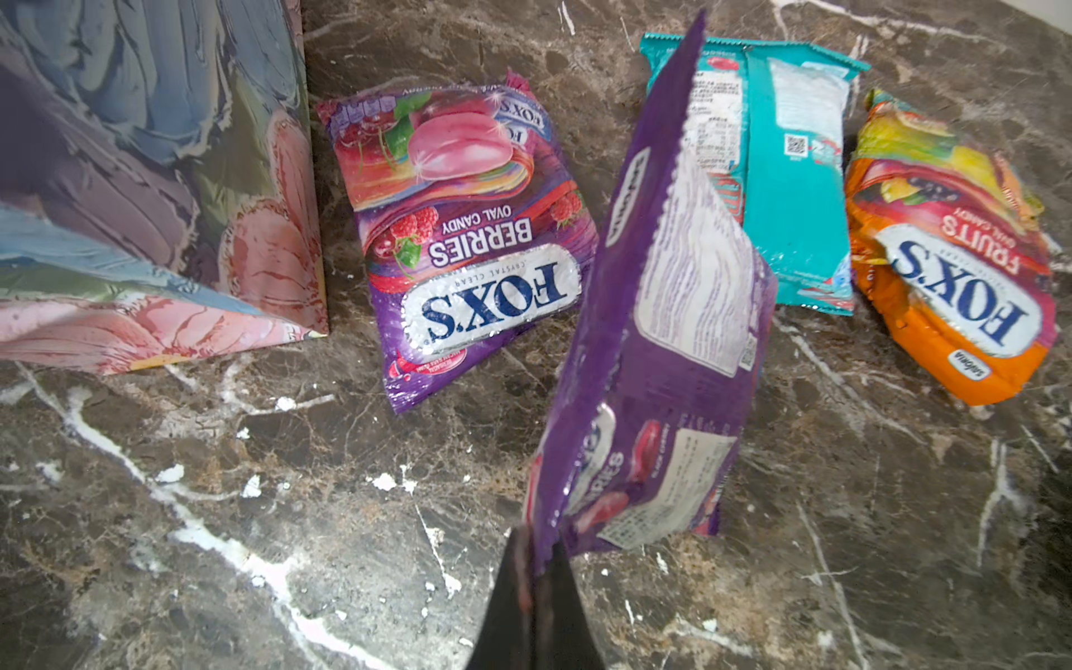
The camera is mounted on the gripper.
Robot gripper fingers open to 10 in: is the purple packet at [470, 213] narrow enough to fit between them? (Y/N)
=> Y
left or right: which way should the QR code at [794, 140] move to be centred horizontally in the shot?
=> left
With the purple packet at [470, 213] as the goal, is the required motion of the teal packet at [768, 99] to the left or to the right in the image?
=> left
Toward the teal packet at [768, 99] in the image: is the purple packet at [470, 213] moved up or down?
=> up
